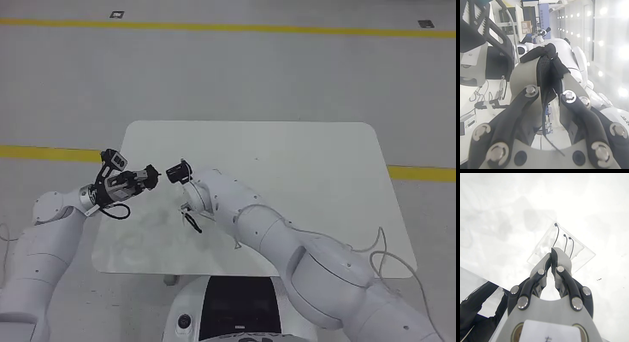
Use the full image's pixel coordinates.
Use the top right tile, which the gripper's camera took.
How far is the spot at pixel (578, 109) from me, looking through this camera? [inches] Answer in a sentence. Along the camera's viewing axis, the spot at pixel (578, 109) is 3.3 inches out.
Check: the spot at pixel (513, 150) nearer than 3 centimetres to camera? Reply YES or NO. NO
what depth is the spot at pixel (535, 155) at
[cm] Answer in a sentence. The z-distance from the camera to the spot at pixel (535, 155) is 7.0 centimetres.
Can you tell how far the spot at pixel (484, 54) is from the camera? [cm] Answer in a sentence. From the viewpoint of this photo, the spot at pixel (484, 54) is 20.9 centimetres away.
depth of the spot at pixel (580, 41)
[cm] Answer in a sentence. The range from the camera to the spot at pixel (580, 41) is 683.6 centimetres.
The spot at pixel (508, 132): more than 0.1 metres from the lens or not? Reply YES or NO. NO
